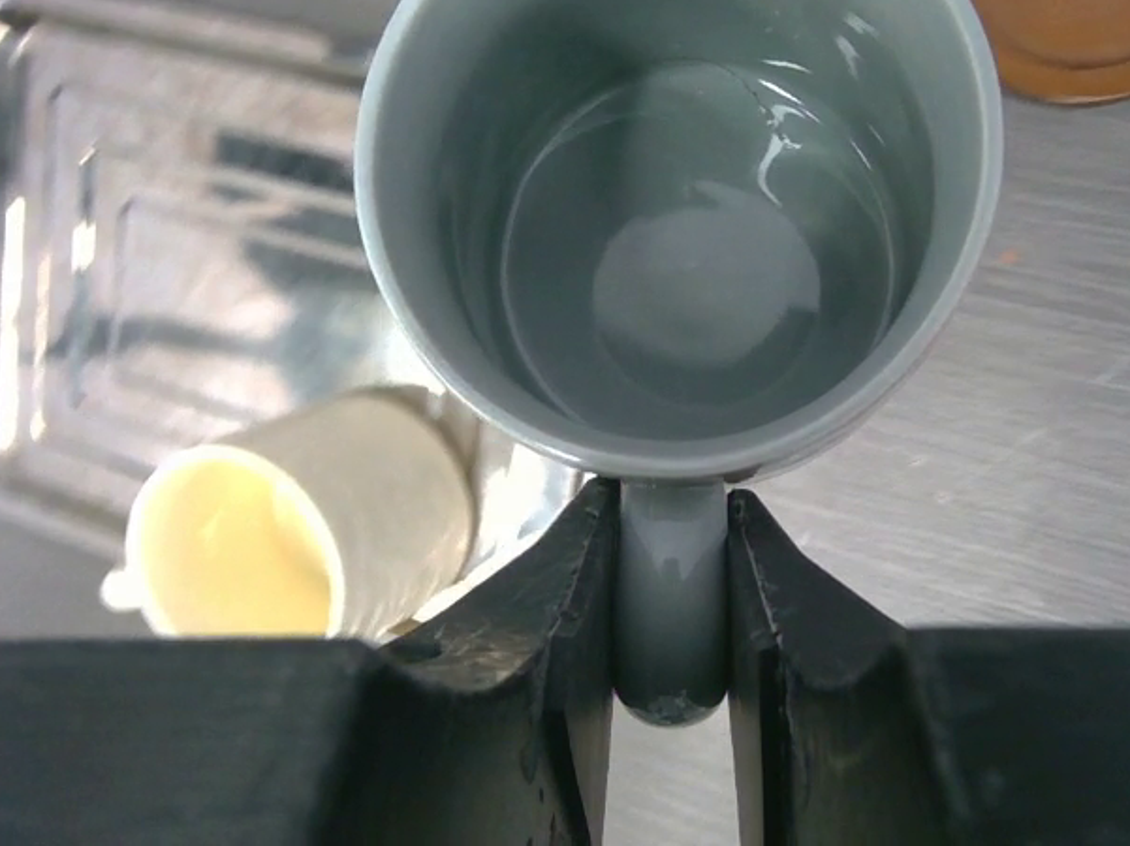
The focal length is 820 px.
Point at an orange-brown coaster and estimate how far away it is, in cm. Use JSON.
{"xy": [1104, 14], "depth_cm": 26.5}
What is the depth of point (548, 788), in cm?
7.7
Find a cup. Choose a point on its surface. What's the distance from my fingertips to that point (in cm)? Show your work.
Where the fingertips would meet: at (671, 503), depth ≈ 14.9 cm
Cup: at (677, 155), depth ≈ 14.6 cm
Forward = object depth - fingertip depth = 14.6 - 14.9 = -0.3 cm
Right of the fingertips ≈ 0.1 cm
Down from the fingertips ≈ -6.3 cm
Straight-line distance = sqrt(forward^2 + right^2 + down^2) = sqrt((-0.3)^2 + 0.1^2 + (-6.3)^2) = 6.3 cm
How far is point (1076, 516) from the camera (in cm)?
29.7
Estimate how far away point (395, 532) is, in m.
0.30
